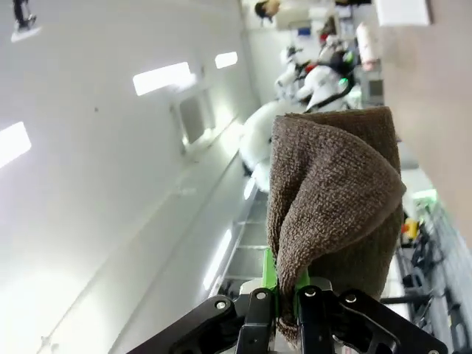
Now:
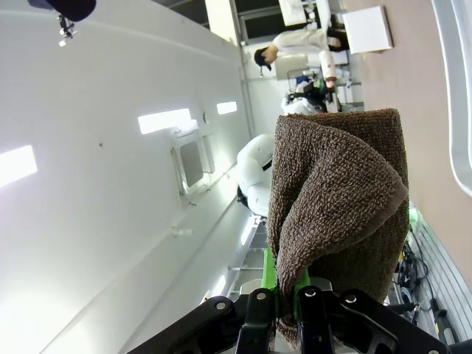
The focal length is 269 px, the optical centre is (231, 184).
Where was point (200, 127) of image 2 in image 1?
[199, 81]
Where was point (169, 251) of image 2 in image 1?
[174, 212]
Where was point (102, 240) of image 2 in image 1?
[105, 209]
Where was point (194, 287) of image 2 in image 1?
[199, 246]
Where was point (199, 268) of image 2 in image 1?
[204, 226]
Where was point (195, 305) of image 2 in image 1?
[201, 264]
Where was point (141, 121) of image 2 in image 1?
[138, 80]
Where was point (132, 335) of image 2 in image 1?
[140, 301]
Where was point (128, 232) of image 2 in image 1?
[131, 197]
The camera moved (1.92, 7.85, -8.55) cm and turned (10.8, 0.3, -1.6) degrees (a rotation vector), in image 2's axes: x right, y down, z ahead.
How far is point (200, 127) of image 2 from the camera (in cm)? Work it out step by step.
In image 1: (199, 81)
Lens distortion: too large to triangulate
Estimated depth: about 375.4 cm
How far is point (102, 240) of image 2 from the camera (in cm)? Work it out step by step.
In image 1: (105, 209)
Lens distortion: too large to triangulate
Estimated depth: about 200.1 cm
